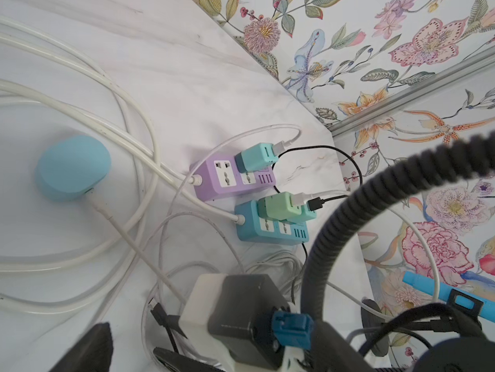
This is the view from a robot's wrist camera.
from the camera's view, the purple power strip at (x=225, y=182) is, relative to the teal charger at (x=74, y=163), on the right.
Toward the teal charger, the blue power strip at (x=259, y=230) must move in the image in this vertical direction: up.
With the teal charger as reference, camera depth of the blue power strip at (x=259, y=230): farther.
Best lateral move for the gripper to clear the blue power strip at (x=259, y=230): left.
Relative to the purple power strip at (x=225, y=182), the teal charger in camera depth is closer.
